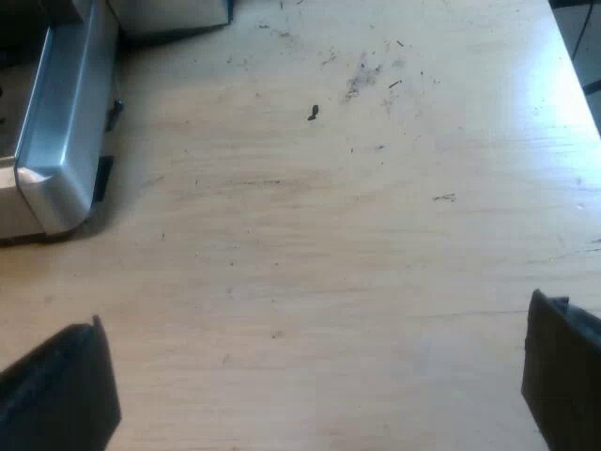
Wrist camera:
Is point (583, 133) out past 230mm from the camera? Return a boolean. True
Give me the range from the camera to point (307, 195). 343mm.
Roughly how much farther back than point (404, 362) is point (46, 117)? 51mm.
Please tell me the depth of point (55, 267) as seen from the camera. 346mm.
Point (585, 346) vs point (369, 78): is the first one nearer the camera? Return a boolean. True
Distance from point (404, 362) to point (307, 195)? 116mm.
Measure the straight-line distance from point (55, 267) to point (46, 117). 88mm.
